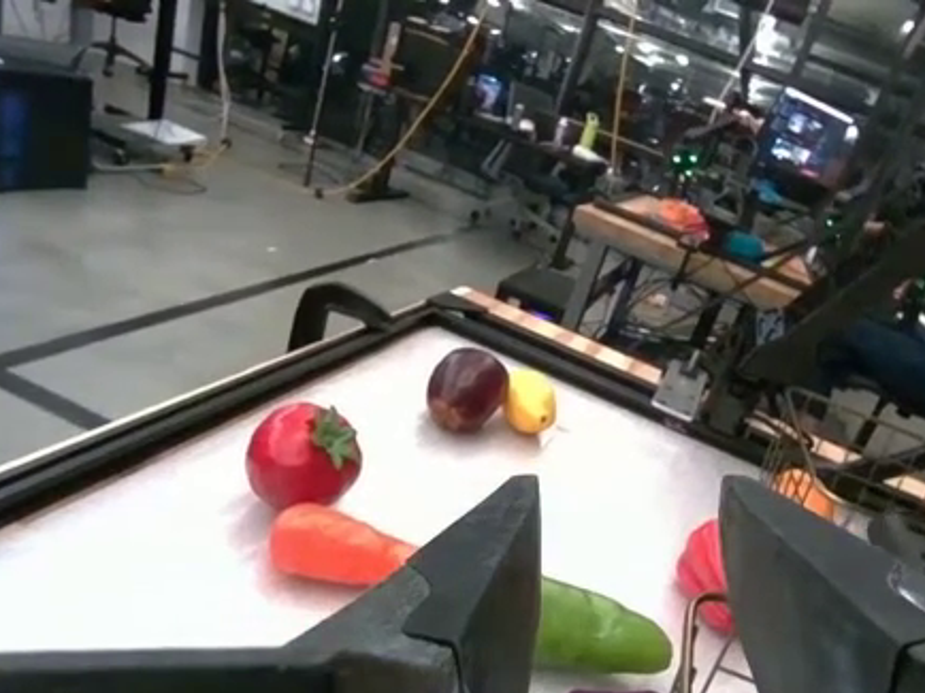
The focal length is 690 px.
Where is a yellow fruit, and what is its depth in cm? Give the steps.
Position in the image: (529, 404)
Endpoints: (530, 372), (530, 433)
Span in the image = 433 - 372 = 61 px
Real span: about 5.9 cm
Depth = focal length * real span / span in the image = 690 * 5.9 / 61 = 66.7 cm
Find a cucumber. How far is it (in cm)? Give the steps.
Position in the image: (595, 638)
Endpoints: (602, 673), (609, 597)
Span in the image = sqrt((609 - 602)^2 + (673 - 597)^2) = 76 px
Real span: about 4.2 cm
Depth = focal length * real span / span in the image = 690 * 4.2 / 76 = 38.1 cm
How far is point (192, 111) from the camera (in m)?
4.422
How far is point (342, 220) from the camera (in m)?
3.776
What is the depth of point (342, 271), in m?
3.104
